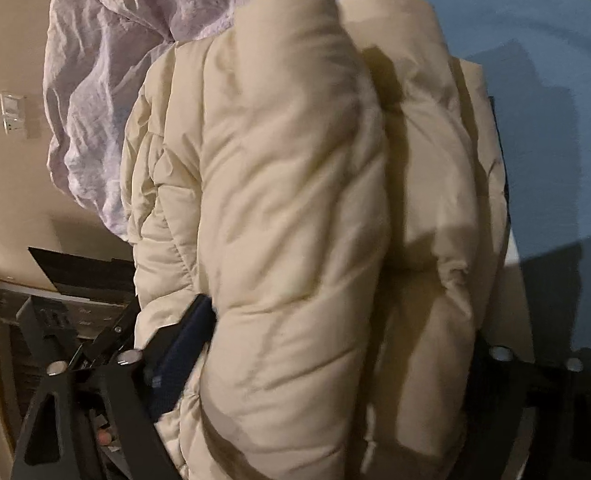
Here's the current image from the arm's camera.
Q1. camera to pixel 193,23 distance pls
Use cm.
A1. 24.0 cm

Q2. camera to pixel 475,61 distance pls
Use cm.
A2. 9.8 cm

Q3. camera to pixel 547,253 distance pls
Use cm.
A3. 7.5 cm

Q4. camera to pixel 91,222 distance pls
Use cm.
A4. 98.0 cm

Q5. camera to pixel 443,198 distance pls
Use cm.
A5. 6.4 cm

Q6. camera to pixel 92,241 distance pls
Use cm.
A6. 101.7 cm

